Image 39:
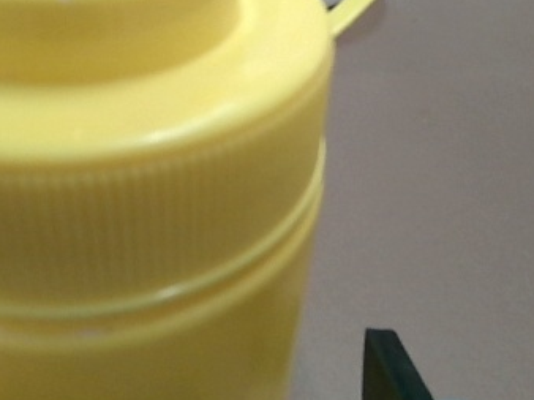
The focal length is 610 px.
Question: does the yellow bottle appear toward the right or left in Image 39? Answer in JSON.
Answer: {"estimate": "left"}

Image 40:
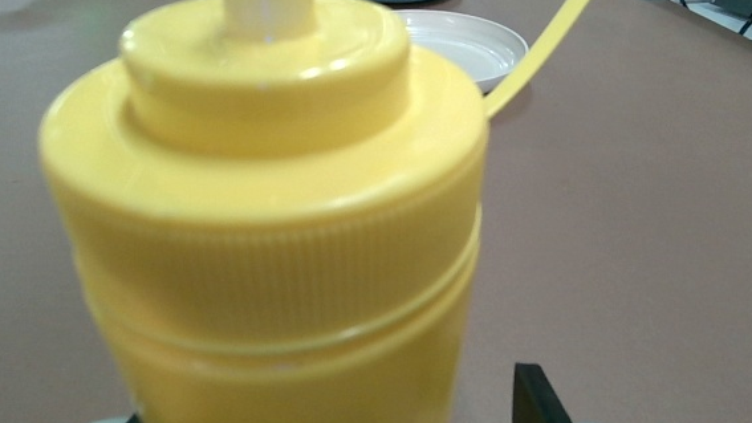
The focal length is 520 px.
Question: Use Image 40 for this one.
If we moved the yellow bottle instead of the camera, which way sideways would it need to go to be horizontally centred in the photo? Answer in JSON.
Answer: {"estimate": "right"}

